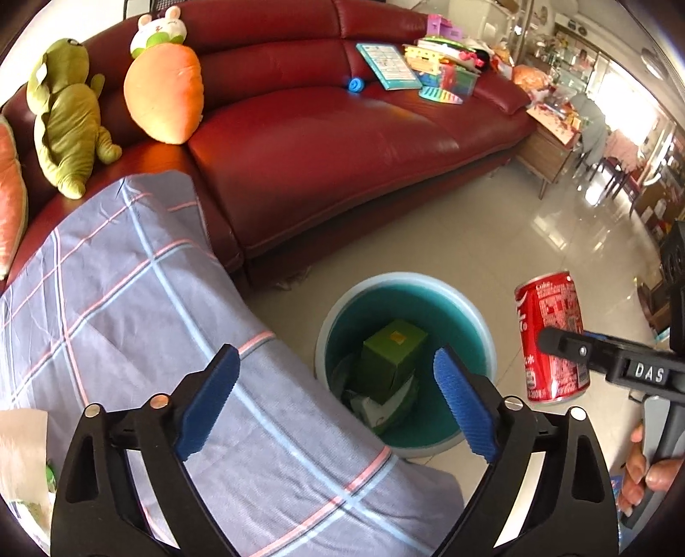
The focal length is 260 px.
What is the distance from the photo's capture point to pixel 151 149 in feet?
1.707

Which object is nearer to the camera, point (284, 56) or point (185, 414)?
point (185, 414)

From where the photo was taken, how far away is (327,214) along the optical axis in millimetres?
551

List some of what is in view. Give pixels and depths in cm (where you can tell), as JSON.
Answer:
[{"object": "red leather sofa", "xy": [343, 142], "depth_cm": 53.8}, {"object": "tissue packet", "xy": [22, 450]}, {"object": "teal bin", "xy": [480, 317], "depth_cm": 31.3}, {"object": "can", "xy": [549, 303], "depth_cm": 13.6}, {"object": "checked blue cloth", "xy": [129, 300], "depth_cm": 22.4}, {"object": "green carton", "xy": [392, 354], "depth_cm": 35.8}]

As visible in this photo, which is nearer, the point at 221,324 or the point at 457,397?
the point at 457,397

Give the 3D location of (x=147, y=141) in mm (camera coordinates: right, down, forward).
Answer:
(-545, -401, 546)

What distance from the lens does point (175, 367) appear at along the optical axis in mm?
196

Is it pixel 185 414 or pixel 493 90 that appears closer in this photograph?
pixel 185 414

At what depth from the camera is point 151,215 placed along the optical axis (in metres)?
0.295

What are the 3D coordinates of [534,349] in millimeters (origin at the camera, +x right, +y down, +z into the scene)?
(142, 50, 142)

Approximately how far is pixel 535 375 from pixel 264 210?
458 mm

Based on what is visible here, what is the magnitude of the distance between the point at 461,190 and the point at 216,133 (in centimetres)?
113.8

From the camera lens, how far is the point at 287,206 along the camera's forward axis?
1.549 ft

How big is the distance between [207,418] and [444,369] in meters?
0.094

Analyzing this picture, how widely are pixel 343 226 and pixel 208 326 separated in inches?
18.76

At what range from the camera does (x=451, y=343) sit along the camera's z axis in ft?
1.194

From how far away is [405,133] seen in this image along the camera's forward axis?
606mm

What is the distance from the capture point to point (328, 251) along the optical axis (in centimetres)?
70.3
